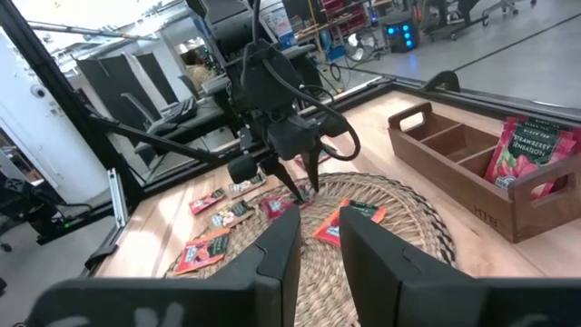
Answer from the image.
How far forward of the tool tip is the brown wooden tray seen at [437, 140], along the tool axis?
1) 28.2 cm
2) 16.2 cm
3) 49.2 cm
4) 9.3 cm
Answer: 1
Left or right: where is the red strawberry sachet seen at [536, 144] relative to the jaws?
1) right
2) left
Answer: 1
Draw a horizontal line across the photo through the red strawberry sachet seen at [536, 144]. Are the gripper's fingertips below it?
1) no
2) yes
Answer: 2
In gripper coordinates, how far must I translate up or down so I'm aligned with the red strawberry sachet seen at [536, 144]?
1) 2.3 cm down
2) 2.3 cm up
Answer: 1
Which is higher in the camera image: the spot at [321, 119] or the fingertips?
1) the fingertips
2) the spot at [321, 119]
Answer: 2
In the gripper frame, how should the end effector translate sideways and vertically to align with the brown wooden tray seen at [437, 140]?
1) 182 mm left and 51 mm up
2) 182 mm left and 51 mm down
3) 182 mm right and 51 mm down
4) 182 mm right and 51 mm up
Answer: 3
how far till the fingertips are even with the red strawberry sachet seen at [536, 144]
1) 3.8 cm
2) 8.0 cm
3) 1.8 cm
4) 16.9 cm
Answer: 4
